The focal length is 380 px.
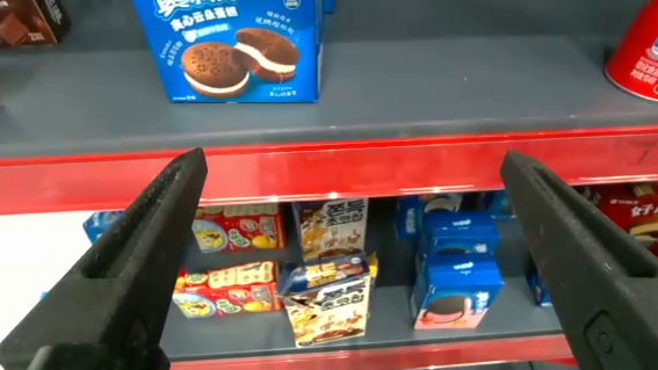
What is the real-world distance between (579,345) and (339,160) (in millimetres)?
180

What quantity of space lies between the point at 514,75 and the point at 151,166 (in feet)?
0.900

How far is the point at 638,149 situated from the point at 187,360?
0.571m

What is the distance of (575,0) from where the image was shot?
396 mm

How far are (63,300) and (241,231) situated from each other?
55.7 cm

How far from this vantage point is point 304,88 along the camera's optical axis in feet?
0.864

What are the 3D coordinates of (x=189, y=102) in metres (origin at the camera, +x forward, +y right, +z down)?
(0.272, -0.101, -0.060)

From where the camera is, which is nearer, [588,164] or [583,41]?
[588,164]

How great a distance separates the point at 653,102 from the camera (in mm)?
270

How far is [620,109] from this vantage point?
10.42 inches

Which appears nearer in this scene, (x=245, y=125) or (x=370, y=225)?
(x=245, y=125)

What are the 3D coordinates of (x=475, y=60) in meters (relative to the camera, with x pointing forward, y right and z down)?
(0.310, 0.119, -0.102)

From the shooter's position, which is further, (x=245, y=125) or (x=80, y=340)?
(x=245, y=125)

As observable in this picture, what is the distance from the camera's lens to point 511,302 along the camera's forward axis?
0.587 m

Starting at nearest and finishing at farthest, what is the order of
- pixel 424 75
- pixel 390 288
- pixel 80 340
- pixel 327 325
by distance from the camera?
pixel 80 340, pixel 424 75, pixel 327 325, pixel 390 288

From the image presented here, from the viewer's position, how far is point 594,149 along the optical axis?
261 mm

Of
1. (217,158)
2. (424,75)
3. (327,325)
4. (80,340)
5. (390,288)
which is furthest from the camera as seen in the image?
(390,288)

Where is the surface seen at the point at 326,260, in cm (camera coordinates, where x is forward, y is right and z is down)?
(48.0, -0.3, 9.5)

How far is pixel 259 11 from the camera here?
22.6 centimetres

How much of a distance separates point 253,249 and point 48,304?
591mm

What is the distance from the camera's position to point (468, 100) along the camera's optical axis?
273 mm

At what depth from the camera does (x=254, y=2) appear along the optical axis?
222mm

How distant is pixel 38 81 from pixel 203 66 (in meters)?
0.151
